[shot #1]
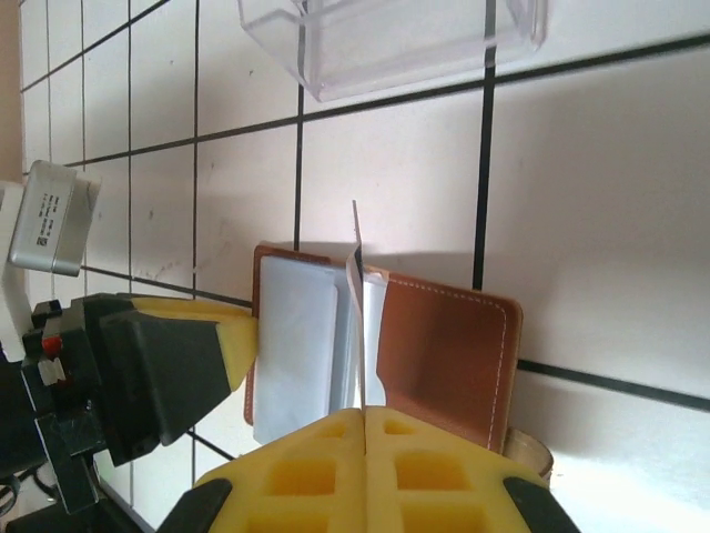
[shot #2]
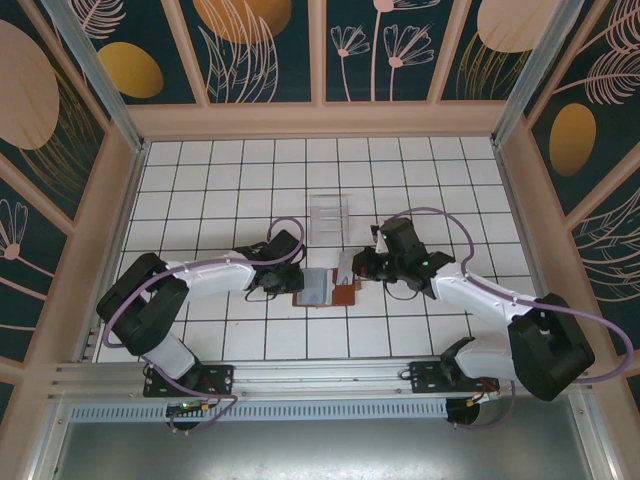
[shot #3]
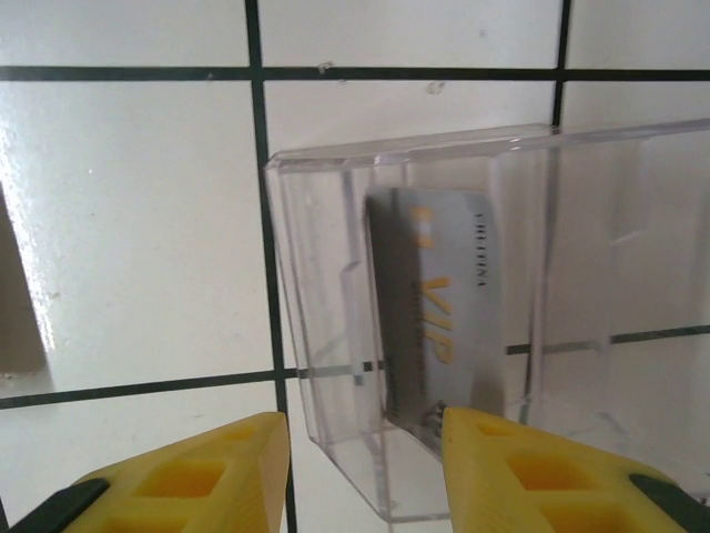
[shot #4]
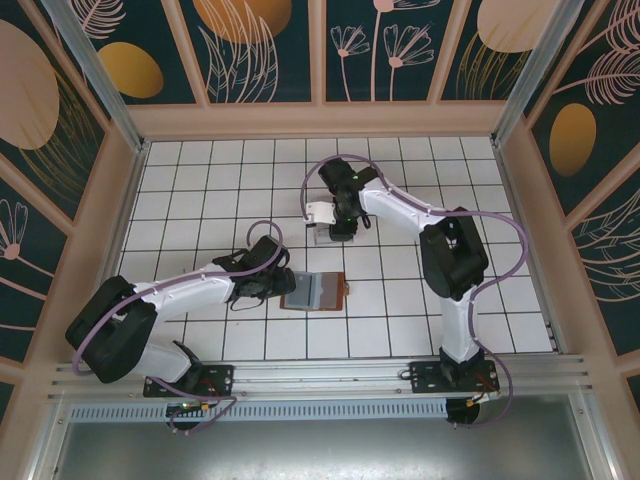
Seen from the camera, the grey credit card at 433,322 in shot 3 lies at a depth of 11.1 cm.
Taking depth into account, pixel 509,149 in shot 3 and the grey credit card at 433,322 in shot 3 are 7.4 cm apart.
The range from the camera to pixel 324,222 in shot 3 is 14.5 cm.
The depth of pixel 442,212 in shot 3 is 10.6 cm.
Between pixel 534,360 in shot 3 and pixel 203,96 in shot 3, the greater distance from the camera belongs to pixel 534,360 in shot 3.
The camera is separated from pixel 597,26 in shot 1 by 13.5 cm.
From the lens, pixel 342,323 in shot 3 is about 15.4 cm away.
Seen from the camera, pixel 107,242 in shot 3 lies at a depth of 13.5 cm.
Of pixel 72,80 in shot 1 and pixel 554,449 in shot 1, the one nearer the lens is pixel 554,449 in shot 1.
